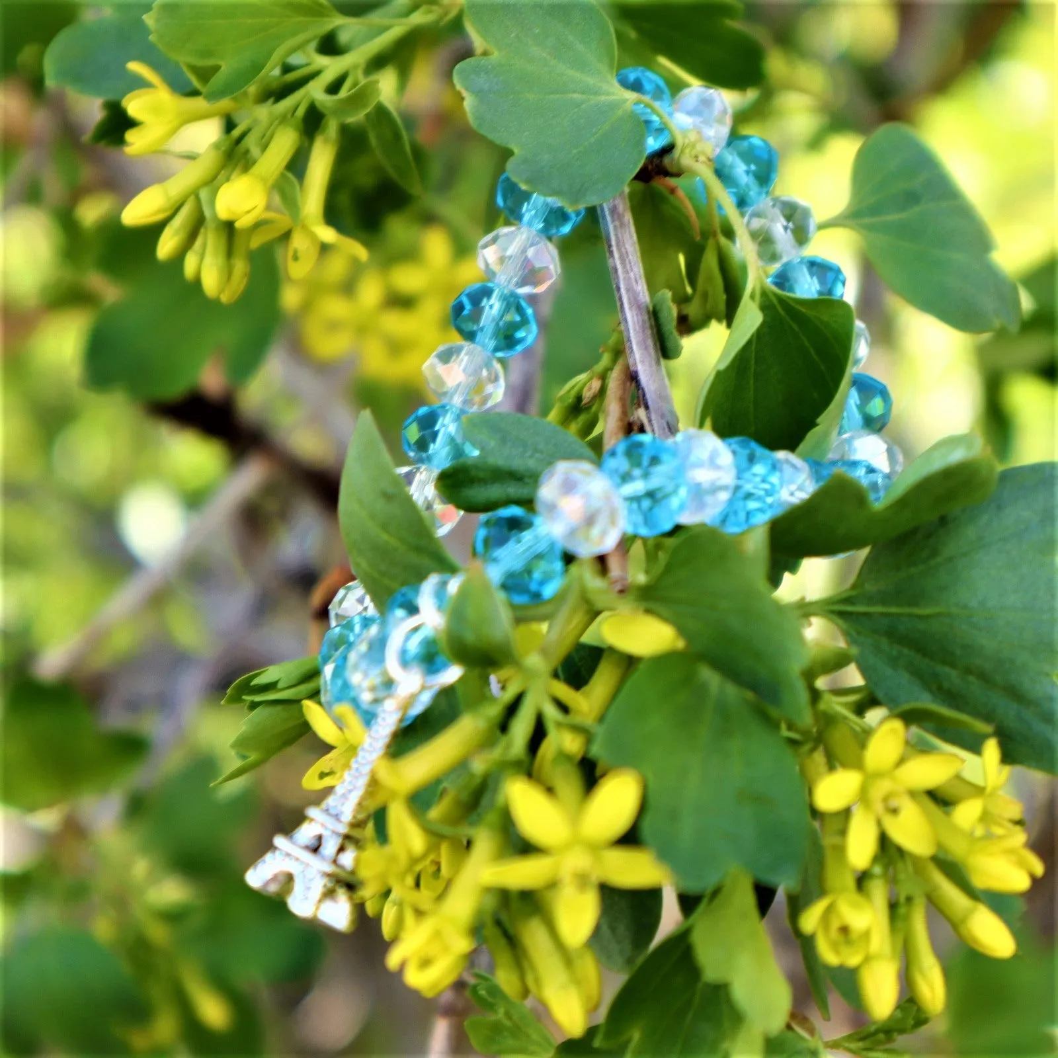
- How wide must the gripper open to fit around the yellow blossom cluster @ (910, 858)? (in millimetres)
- 25 mm.
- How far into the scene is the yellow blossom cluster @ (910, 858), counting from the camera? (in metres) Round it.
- 0.16 m.
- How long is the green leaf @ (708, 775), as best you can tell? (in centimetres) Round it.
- 2 cm.
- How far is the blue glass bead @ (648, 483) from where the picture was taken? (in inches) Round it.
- 6 in.
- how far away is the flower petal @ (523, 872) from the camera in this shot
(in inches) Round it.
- 5 in.
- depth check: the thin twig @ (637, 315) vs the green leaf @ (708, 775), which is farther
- The thin twig.
